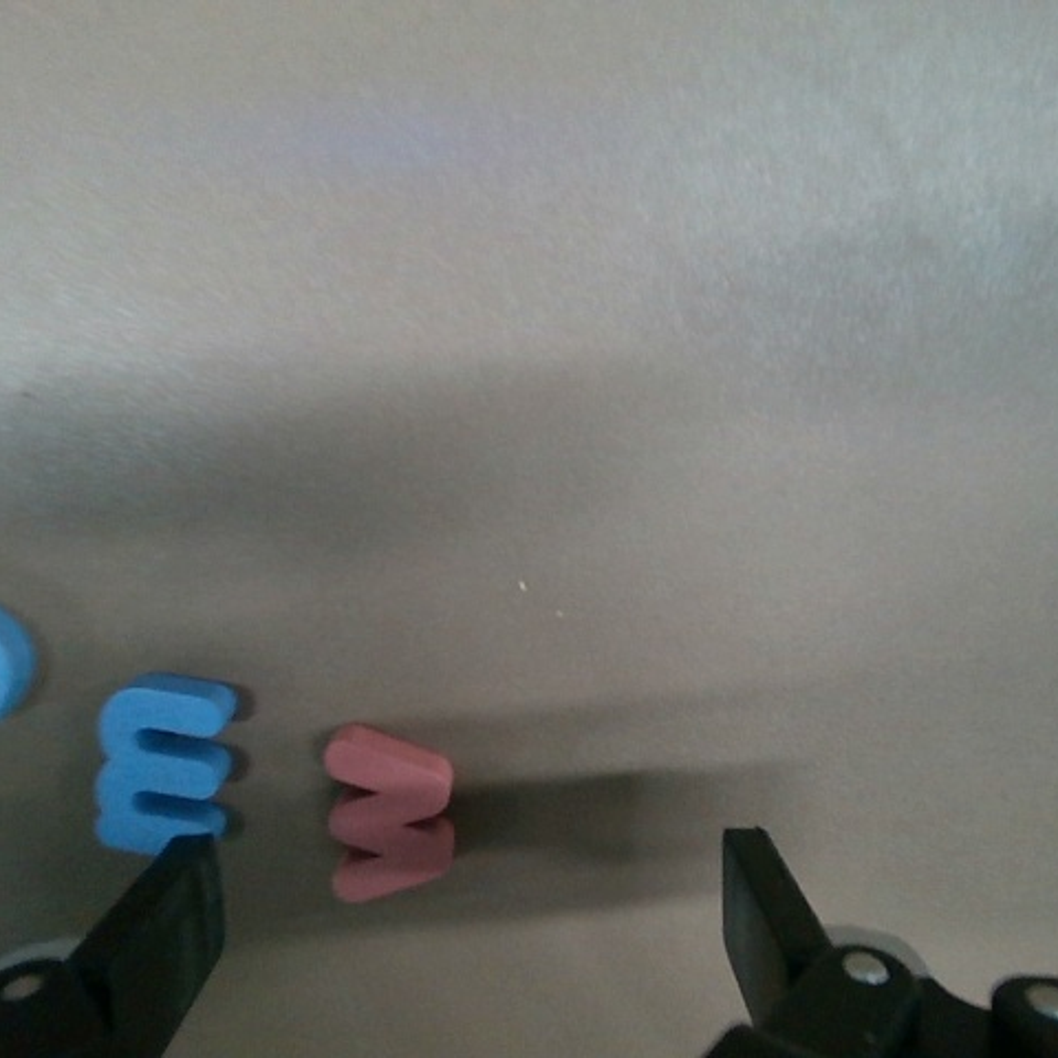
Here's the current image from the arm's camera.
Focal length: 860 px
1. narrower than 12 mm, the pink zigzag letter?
No.
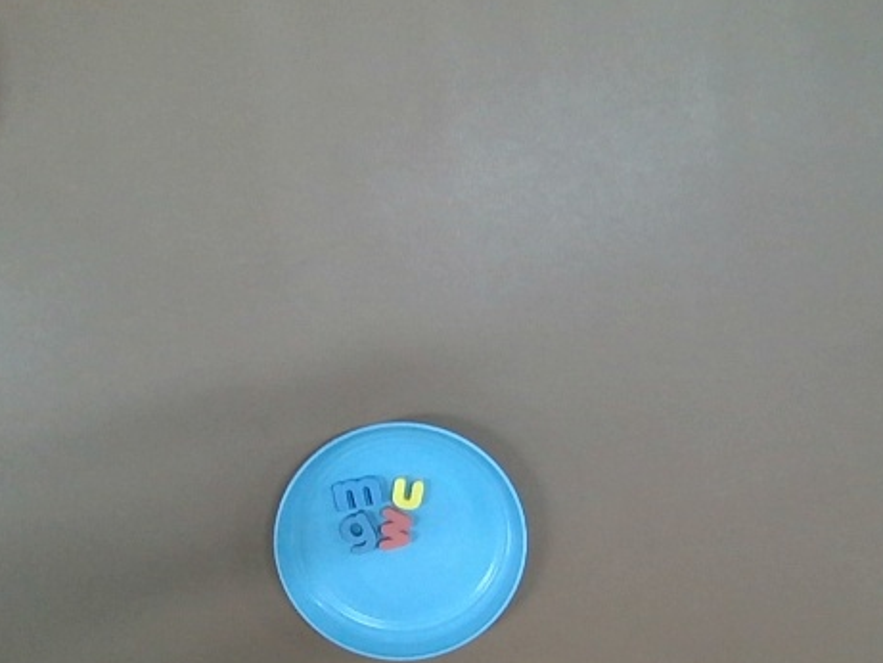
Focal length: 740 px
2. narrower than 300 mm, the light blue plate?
Yes.
